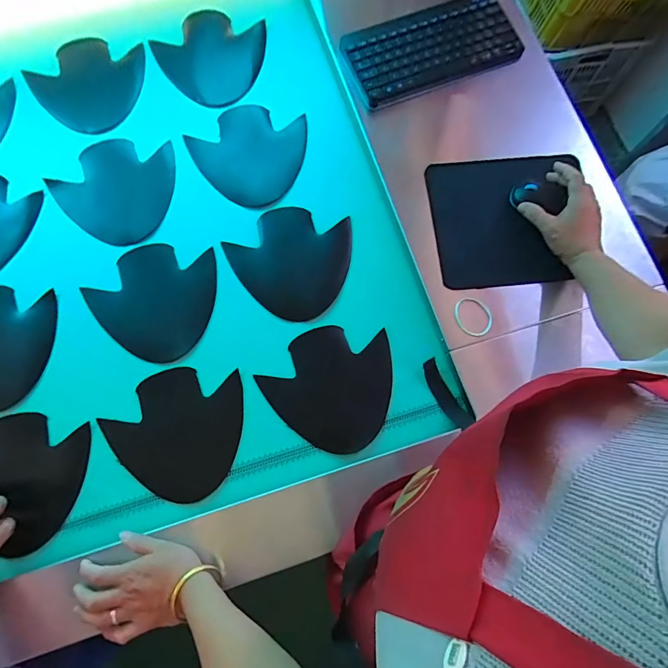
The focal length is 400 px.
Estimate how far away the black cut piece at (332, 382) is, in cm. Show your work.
Opposite edges: (254, 377), (393, 377)
True size ≈ 20.3 cm
Size in the image = 393 - 254 = 139 px
Depth = focal length * true size / size in the image = 400 * 20.3 / 139 = 58.4 cm
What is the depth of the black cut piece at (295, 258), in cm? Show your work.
Opposite edges: (222, 247), (352, 247)
True size ≈ 20.2 cm
Size in the image = 352 - 222 = 130 px
Depth = focal length * true size / size in the image = 400 * 20.2 / 130 = 62.2 cm
